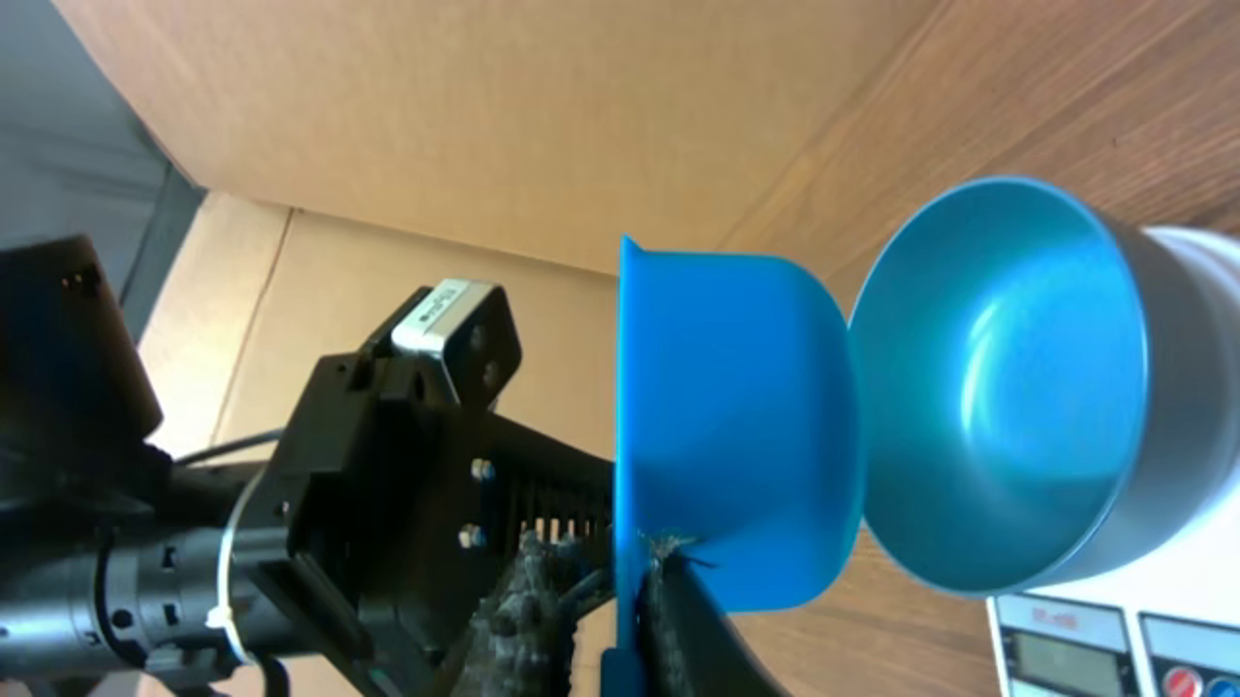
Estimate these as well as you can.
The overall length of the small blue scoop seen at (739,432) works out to 7 centimetres.
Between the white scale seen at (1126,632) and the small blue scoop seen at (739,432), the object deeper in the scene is the white scale.
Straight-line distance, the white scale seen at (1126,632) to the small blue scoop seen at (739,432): 25 centimetres.
